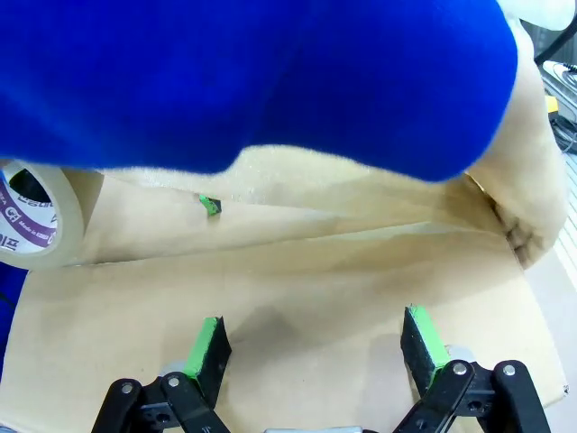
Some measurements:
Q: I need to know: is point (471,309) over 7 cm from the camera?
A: Yes
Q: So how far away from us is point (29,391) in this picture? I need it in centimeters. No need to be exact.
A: 13 cm
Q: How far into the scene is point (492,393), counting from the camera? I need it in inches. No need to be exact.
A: 3 in
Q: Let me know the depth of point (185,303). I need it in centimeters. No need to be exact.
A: 17 cm
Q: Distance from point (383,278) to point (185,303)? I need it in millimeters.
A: 108 mm
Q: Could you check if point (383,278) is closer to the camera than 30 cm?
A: Yes
